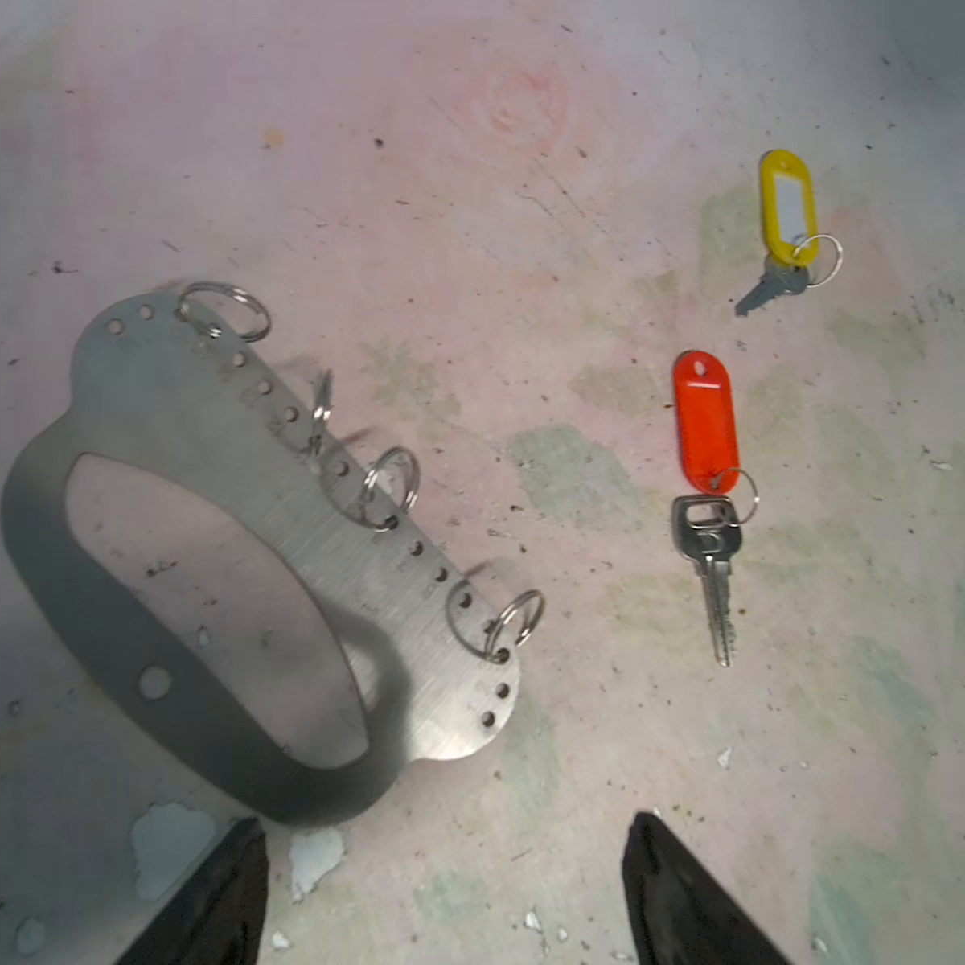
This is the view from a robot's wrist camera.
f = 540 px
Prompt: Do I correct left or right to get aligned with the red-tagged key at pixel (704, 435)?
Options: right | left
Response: right

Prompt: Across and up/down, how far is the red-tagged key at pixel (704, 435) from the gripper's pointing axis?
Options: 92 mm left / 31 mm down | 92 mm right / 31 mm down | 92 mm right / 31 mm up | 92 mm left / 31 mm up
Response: 92 mm right / 31 mm up

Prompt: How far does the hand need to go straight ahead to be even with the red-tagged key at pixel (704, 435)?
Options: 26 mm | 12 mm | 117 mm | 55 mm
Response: 117 mm

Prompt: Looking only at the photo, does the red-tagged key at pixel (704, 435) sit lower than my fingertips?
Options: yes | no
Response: no

